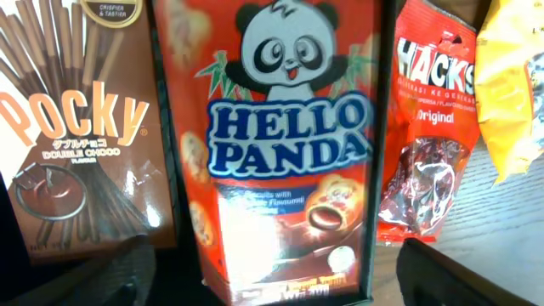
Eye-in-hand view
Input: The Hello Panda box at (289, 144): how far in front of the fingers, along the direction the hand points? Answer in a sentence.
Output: Moving straight along its axis, the tool tip reaches the level of the Hello Panda box at (289, 144) after 16 mm.
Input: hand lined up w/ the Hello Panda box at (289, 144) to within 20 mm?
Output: No.
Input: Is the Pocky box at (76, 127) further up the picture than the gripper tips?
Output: Yes.
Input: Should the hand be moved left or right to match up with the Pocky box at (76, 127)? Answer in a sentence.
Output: Relative to the end effector, the Pocky box at (76, 127) falls on the left.
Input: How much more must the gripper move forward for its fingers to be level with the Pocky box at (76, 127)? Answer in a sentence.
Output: The along-axis distance from the fingertips to the Pocky box at (76, 127) works out to 53 mm.
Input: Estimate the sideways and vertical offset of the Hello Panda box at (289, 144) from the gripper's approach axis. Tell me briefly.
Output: Shift 6 mm to the right and 33 mm up.
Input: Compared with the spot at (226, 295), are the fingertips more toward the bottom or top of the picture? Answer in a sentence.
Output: The fingertips are nearer the top of the picture than the spot at (226, 295).
